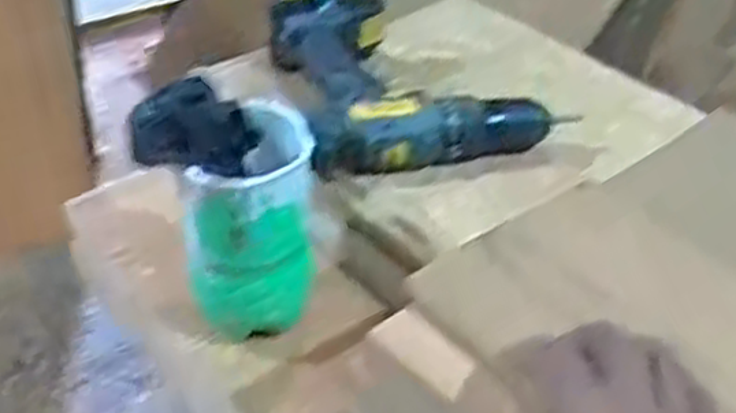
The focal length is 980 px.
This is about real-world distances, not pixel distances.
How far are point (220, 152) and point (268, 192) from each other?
4.7 cm

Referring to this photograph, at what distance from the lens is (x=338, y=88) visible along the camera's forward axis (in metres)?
0.84

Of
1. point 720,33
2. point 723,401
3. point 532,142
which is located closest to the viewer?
point 723,401

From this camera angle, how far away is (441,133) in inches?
29.30

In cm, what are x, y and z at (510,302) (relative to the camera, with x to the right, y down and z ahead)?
(7.5, 5.0, 51.2)

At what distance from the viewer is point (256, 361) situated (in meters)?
0.71

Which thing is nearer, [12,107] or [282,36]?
[282,36]

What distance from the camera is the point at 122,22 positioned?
7.622ft

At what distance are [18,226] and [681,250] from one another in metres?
1.44

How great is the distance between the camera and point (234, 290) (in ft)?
2.24

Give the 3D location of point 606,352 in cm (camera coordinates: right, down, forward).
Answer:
(10.7, 6.6, 44.2)

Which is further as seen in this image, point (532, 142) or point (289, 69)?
point (289, 69)

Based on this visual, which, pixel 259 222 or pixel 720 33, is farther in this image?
pixel 720 33

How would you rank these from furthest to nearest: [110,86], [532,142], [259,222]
[110,86] → [532,142] → [259,222]

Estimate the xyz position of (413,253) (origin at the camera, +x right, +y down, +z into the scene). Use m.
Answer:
(0.034, 0.035, 0.724)

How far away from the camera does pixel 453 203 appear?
746 mm

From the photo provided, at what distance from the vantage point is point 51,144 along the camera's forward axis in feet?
5.54

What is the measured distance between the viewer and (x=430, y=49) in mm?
962

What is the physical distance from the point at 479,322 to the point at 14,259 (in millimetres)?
1309

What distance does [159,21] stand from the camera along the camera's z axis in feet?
7.50

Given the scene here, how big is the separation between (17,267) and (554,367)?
1397 mm

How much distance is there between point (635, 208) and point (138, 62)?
73.36 inches

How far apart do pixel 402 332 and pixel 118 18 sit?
6.480ft
